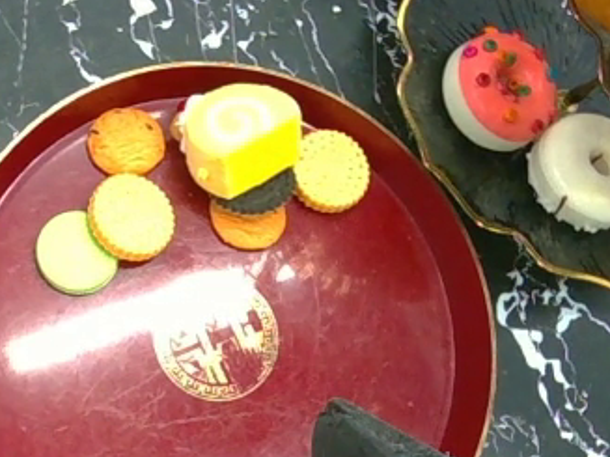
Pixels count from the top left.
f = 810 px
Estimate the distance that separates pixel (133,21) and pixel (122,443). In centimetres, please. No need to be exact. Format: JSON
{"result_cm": 25}
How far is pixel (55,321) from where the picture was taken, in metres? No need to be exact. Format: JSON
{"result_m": 0.41}
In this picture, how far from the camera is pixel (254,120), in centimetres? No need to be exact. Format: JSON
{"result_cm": 43}
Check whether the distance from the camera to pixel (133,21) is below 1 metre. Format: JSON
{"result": true}
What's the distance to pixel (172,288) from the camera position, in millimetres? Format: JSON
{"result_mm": 440}
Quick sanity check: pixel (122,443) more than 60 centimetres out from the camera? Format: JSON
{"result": false}
